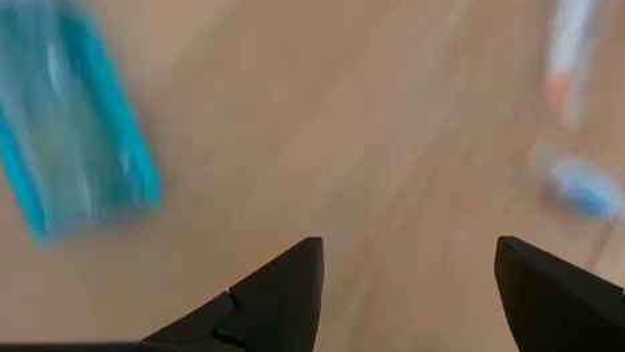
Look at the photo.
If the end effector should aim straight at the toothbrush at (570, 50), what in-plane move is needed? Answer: right by 86 mm, up by 41 mm
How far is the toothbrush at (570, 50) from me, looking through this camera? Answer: 205 mm
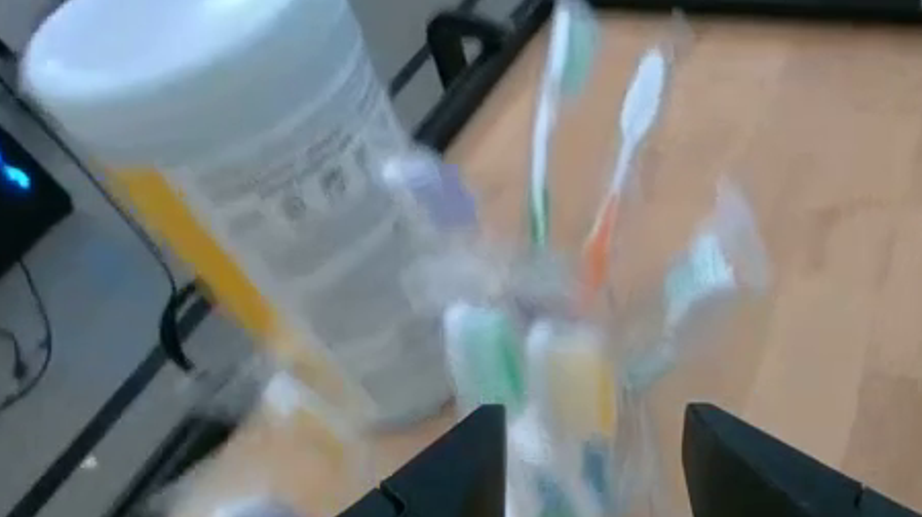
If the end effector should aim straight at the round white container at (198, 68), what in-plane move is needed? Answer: left by 107 mm, up by 56 mm
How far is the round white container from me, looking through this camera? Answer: 192 mm
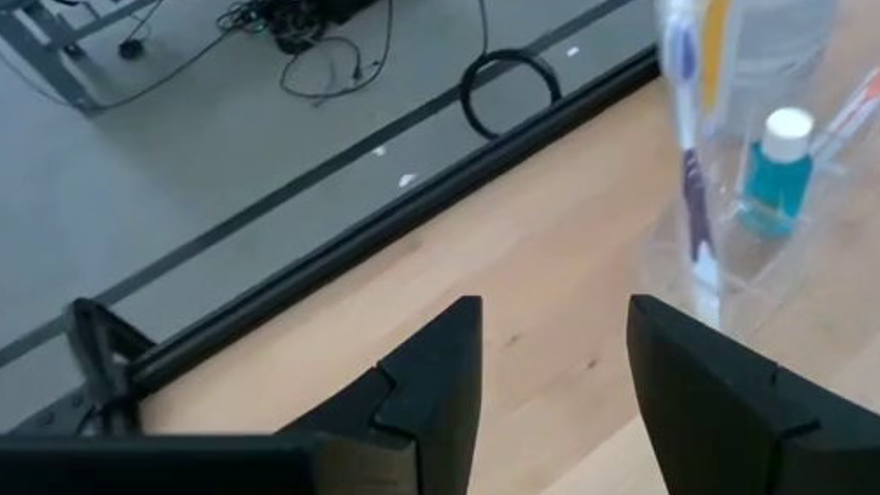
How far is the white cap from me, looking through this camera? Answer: 300 mm
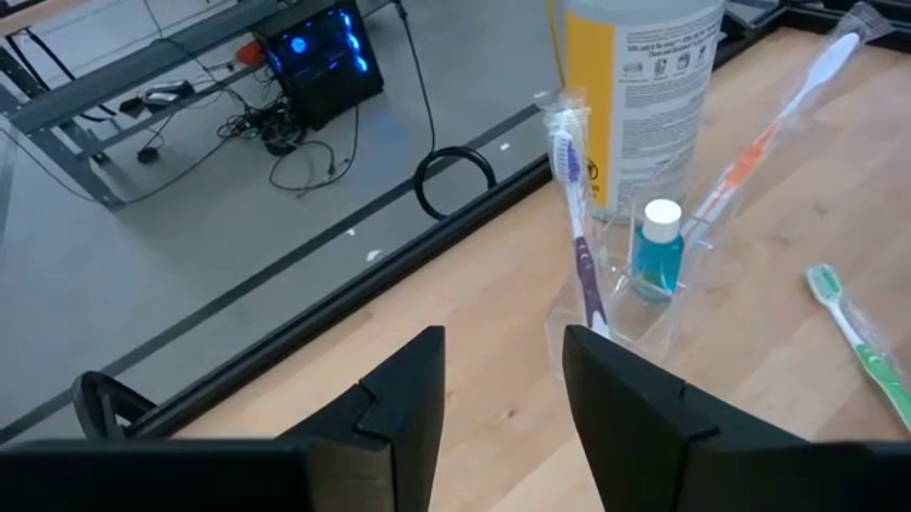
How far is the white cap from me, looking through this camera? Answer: 303 mm
